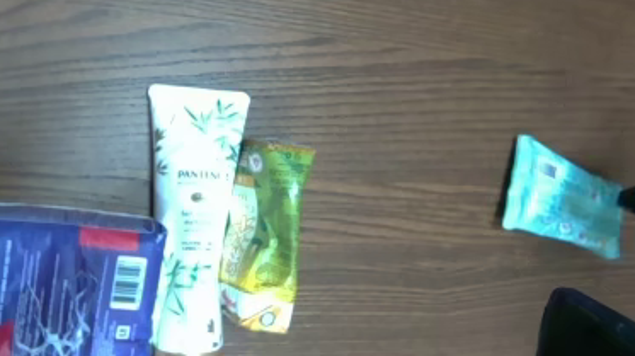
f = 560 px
Q1. What's the approach-axis offset to the black barcode near column 130, row 271 from the fingertips, in mm?
A1. 202 mm

Q2. Is the purple pack further left than the gripper is?
A2. Yes

Q3. Work out how far left or right the white tube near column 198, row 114 is from the claw. In mm, please.
A3. 32 mm left

Q4. how far left-right is the black barcode near column 130, row 271 relative to the hand
In mm, please.
A4. 70 mm left

Q5. Can you tell how far the white tube is from the camera, in mm?
A5. 412 mm

